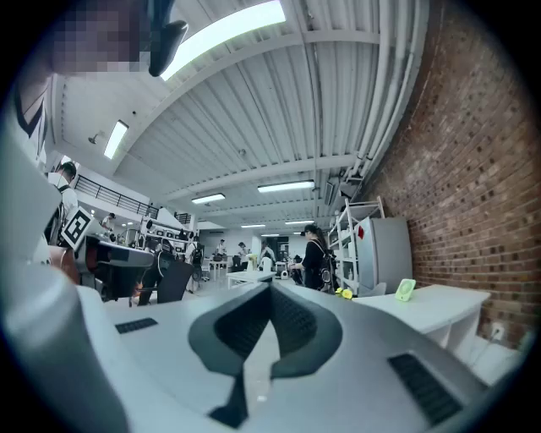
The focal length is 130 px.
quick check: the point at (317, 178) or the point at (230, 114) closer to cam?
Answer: The point at (230, 114).
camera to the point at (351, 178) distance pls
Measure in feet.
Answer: Approx. 7 feet.
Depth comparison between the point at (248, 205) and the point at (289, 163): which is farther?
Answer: The point at (248, 205).
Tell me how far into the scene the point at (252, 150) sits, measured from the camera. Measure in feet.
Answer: Approx. 7 feet.
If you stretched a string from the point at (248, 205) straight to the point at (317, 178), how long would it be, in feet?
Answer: Approx. 9 feet.
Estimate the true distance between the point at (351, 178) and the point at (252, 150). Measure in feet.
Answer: Approx. 7 feet.
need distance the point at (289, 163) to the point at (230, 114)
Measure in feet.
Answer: Approx. 5 feet.
